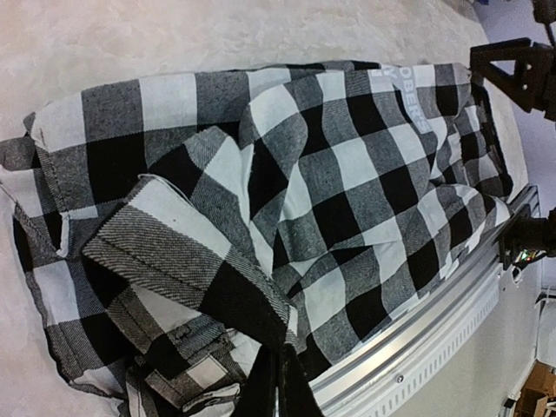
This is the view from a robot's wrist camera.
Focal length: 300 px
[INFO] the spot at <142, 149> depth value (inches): 7
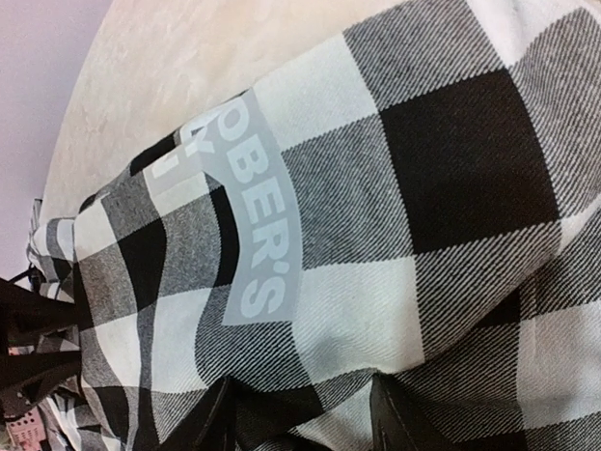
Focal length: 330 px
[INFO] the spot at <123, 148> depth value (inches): 8
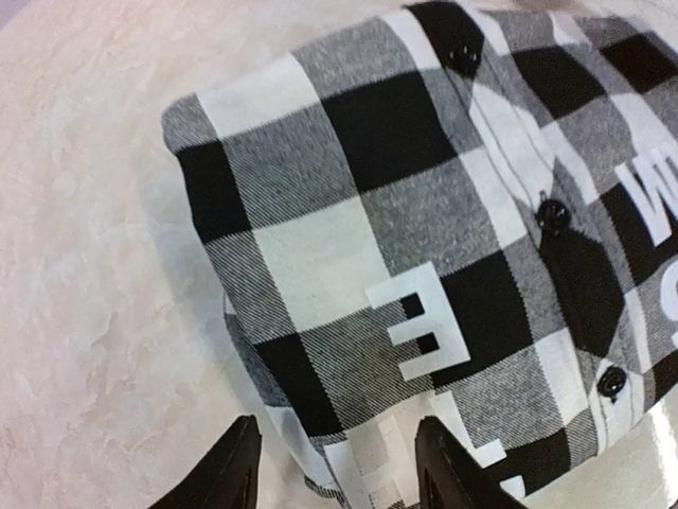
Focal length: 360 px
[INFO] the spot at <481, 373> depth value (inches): 4
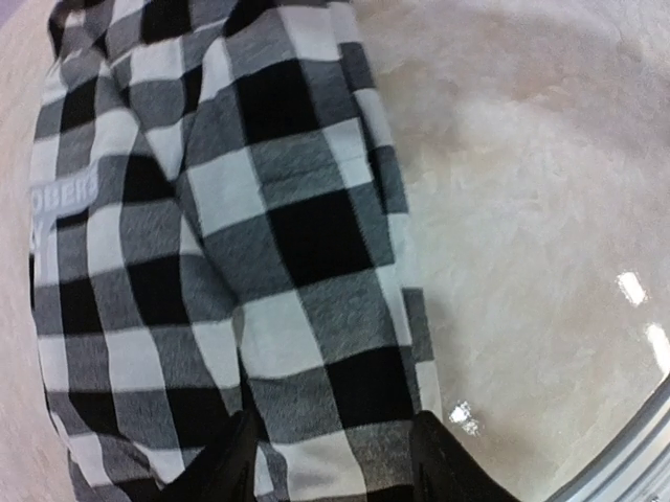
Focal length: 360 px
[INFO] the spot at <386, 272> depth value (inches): 6
